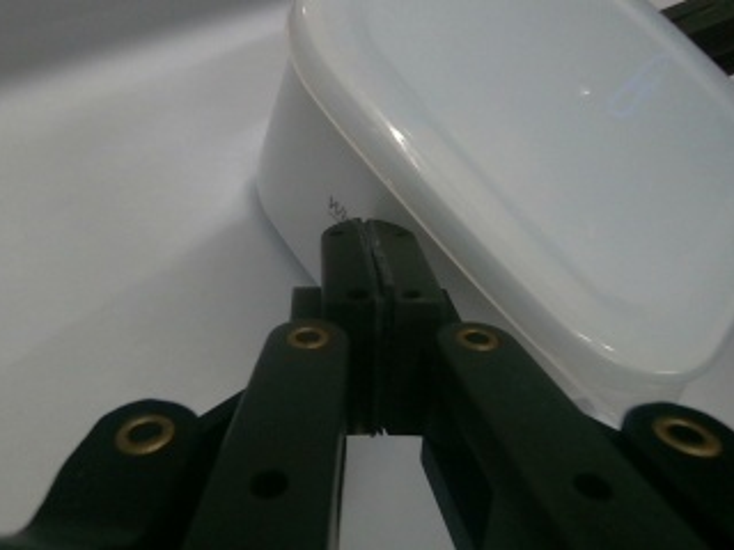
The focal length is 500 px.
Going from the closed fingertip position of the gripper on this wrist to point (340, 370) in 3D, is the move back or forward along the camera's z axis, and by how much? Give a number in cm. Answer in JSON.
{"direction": "back", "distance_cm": 4.5}

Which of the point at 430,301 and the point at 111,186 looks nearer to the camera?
the point at 430,301

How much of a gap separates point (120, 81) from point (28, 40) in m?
0.029

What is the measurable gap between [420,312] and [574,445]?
30 millimetres

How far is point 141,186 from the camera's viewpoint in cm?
13.6

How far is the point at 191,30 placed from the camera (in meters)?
0.170

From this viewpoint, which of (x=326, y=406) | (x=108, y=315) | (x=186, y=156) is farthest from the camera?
(x=186, y=156)

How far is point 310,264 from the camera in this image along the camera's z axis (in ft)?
0.459

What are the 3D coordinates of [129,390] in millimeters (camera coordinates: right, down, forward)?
(-55, 27, 112)

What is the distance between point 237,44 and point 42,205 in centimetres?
9.2

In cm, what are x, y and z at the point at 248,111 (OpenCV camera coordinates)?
(-4.0, -5.5, 16.4)

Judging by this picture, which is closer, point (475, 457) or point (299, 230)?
point (475, 457)

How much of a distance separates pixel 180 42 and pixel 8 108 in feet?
0.198

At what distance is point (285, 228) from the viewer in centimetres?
14.1

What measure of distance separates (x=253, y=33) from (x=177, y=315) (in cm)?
11.5

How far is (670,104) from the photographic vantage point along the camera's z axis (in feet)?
0.480

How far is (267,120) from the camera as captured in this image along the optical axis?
0.165m

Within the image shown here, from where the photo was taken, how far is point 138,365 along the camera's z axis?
115 millimetres

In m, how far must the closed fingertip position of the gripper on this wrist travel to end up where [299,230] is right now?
0.033

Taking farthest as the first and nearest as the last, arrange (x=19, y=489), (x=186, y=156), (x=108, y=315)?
(x=186, y=156) → (x=108, y=315) → (x=19, y=489)

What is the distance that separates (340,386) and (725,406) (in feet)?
0.609

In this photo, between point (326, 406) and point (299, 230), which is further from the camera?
point (299, 230)

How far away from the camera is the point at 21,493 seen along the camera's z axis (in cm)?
9.5

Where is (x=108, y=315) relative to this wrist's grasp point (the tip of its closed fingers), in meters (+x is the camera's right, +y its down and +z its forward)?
(-0.065, 0.008, 0.005)

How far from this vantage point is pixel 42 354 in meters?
0.108

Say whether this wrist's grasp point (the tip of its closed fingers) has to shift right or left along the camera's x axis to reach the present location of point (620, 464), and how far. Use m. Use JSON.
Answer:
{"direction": "right", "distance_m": 0.025}

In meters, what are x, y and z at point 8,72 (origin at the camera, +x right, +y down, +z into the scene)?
(-0.104, -0.059, 0.135)
